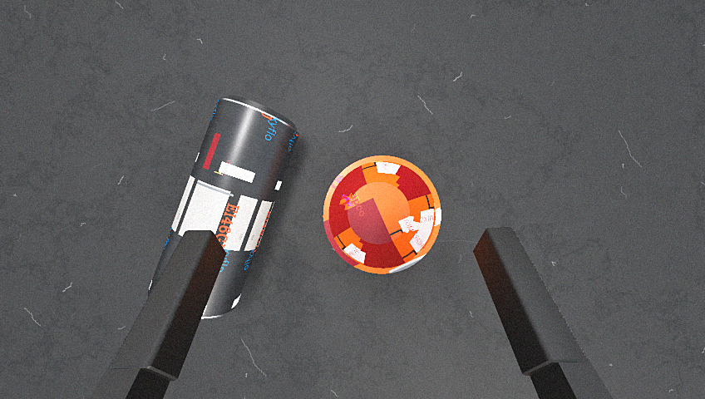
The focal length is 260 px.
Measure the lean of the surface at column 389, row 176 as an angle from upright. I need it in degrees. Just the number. 38
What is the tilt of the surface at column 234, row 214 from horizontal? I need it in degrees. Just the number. 32
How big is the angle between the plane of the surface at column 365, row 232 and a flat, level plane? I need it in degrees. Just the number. 0
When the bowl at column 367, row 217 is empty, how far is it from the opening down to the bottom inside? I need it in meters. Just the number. 0.020
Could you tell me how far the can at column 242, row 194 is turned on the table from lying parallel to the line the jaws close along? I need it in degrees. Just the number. 70
